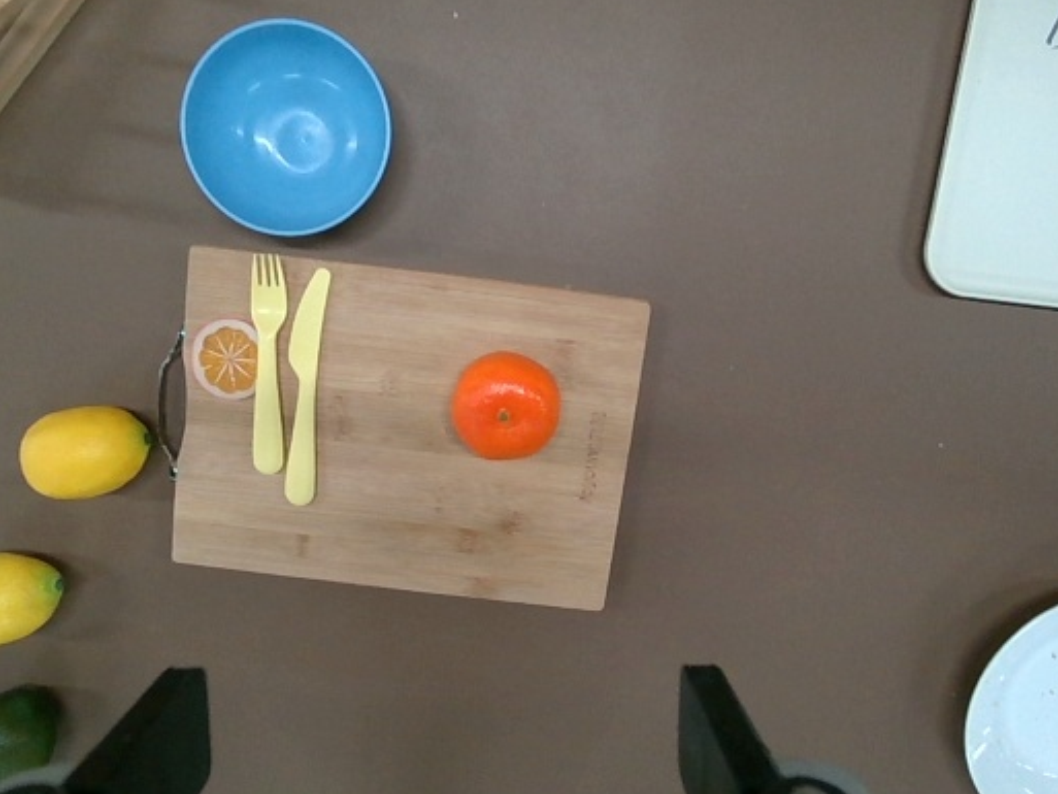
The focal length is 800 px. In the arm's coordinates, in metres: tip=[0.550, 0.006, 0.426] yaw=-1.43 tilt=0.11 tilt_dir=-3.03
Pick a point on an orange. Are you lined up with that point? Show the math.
Orange: pixel (506, 392)
Going straight down, the gripper lands at: (483, 357)
Offset right in the picture ~ 0.014 m
Offset up in the picture ~ -0.019 m
Picture right, in the arm's axes = (cos(yaw), sin(yaw)) = (cos(-1.43), sin(-1.43)) = (0.140, -0.990)
Picture up, in the arm's axes = (-sin(yaw), cos(yaw)) = (0.990, 0.140)
Move = offset right * picture right + offset up * picture up = 0.014 * (0.140, -0.990) + (-0.019) * (0.990, 0.140) = (-0.017, -0.017) m
Target = tip + move = (0.550, 0.006) + (-0.017, -0.017) = (0.533, -0.011) m
Length of the move = sqrt((-0.017)**2 + (-0.017)**2) = 0.024 m
Lined up (within 0.02 m)? 0.024 >= 0.02, so no
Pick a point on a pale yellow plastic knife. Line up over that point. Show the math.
Pale yellow plastic knife: pixel (306, 339)
Going straight down, the gripper lands at: (483, 357)
Offset right in the picture ~ -0.128 m
Offset up in the picture ~ 0.012 m
Picture right, in the arm's axes = (cos(yaw), sin(yaw)) = (cos(-1.43), sin(-1.43)) = (0.140, -0.990)
Picture up, in the arm's axes = (-sin(yaw), cos(yaw)) = (0.990, 0.140)
Move = offset right * picture right + offset up * picture up = -0.128 * (0.140, -0.990) + 0.012 * (0.990, 0.140) = (-0.006, 0.128) m
Target = tip + move = (0.550, 0.006) + (-0.006, 0.128) = (0.544, 0.134) m
Length of the move = sqrt((-0.006)**2 + 0.128**2) = 0.128 m
Lined up already (within 0.02 m)? 0.128 >= 0.02, so no
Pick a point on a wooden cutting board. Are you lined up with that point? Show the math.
Wooden cutting board: pixel (411, 514)
Going straight down, the gripper lands at: (483, 357)
Offset right in the picture ~ -0.058 m
Offset up in the picture ~ -0.121 m
Picture right, in the arm's axes = (cos(yaw), sin(yaw)) = (cos(-1.43), sin(-1.43)) = (0.140, -0.990)
Picture up, in the arm's axes = (-sin(yaw), cos(yaw)) = (0.990, 0.140)
Move = offset right * picture right + offset up * picture up = -0.058 * (0.140, -0.990) + (-0.121) * (0.990, 0.140) = (-0.128, 0.040) m
Target = tip + move = (0.550, 0.006) + (-0.128, 0.040) = (0.422, 0.046) m
Length of the move = sqrt((-0.128)**2 + 0.040**2) = 0.134 m
Lined up (within 0.02 m)? 0.134 >= 0.02, so no
